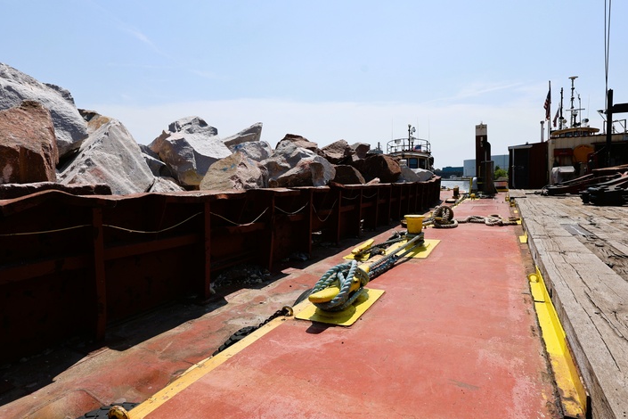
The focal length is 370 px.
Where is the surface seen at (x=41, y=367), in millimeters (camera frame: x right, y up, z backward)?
(-2219, -1286, -3153)

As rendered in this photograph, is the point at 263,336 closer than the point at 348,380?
No

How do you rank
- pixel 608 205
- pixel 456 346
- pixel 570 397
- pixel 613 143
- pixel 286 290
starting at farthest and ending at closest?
1. pixel 613 143
2. pixel 608 205
3. pixel 286 290
4. pixel 456 346
5. pixel 570 397

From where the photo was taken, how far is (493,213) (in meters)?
11.4

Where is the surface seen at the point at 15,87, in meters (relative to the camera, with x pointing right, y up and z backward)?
(-4.63, 1.89, -5.88)

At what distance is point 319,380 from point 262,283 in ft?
9.93

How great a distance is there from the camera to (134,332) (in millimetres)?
3823

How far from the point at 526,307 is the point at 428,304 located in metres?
0.96

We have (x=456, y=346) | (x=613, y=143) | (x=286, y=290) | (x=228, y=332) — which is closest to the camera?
(x=456, y=346)

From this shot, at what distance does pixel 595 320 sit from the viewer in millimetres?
2525

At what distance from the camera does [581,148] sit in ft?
73.6

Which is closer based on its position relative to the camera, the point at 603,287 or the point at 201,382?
the point at 201,382

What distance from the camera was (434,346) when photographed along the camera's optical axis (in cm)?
300

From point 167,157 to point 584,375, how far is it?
8178 mm

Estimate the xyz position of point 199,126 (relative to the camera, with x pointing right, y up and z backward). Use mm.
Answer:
(-3030, 2226, -9998)

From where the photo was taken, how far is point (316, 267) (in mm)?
6376

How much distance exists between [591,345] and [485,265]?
132 inches

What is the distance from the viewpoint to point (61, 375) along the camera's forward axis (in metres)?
3.05

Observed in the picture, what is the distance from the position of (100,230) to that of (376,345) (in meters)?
2.69

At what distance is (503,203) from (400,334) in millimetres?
13922

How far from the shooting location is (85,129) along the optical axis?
6320mm

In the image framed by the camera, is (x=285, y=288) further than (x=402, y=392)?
Yes

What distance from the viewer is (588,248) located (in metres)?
4.56
